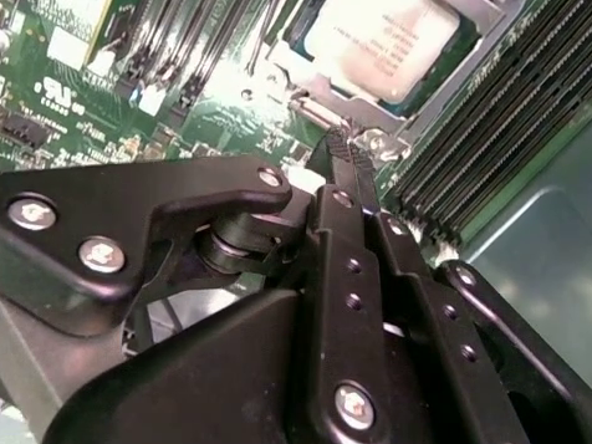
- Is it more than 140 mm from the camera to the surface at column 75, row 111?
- Yes
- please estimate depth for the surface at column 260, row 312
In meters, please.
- I'd estimate 0.08 m.
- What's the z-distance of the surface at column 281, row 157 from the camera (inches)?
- It's roughly 8 in from the lens.
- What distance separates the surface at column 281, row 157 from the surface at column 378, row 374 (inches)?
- 6 in
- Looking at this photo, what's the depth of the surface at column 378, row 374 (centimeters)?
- The surface at column 378, row 374 sits about 7 cm away.
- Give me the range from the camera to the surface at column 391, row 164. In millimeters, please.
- That's 204 mm.
